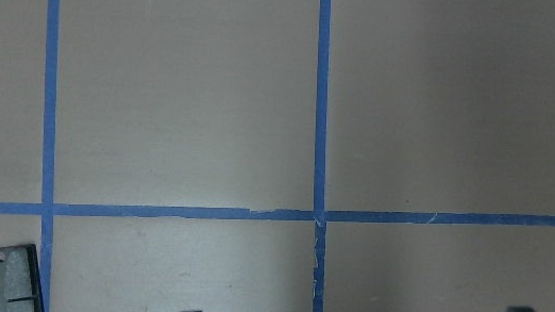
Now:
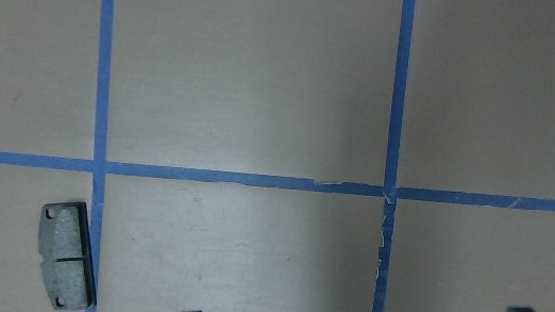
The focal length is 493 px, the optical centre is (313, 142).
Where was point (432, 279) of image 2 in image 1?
[364, 295]
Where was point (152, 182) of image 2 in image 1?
[98, 221]
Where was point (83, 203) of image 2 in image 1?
[33, 245]
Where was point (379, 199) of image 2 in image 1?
[310, 223]
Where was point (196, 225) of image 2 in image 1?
[140, 259]
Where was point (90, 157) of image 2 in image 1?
[39, 200]
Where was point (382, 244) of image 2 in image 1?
[315, 265]
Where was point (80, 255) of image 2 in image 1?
[30, 294]
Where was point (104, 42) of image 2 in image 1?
[50, 94]
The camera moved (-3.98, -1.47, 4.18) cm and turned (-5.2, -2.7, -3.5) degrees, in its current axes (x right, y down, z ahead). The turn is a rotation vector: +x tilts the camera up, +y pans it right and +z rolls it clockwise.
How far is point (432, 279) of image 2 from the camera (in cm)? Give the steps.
Match in image 1: (364, 295)
Lens distortion: small
Without the rotation = (364, 295) rotated by (5.2, 2.7, 3.5) degrees = (378, 251)
Parallax in x = 378 − 432 = -54 px
Pixels from centre = 378 − 313 = 65 px
Depth = (focal length × move right − pixels from centre × move ahead) / parallax = (493 × (-3.98) − 65 × 4.18) / (-54) = (-1962.14 − 271.7) / (-54) = -2233.84 / (-54) = 41.4 cm
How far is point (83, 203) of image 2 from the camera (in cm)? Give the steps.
Match in image 1: (33, 245)
Lens distortion: small
Without the rotation = (33, 245) rotated by (5.2, 2.7, 3.5) degrees = (62, 181)
Parallax in y = 181 − 203 = -22 px
Pixels from centre = 181 − 142 = 39 px
Depth = (focal length × move down − pixels from centre × move ahead) / parallax = (493 × (-1.47) − 39 × 4.18) / (-22) = (-724.71 − 163.02) / (-22) = -887.73 / (-22) = 40.4 cm
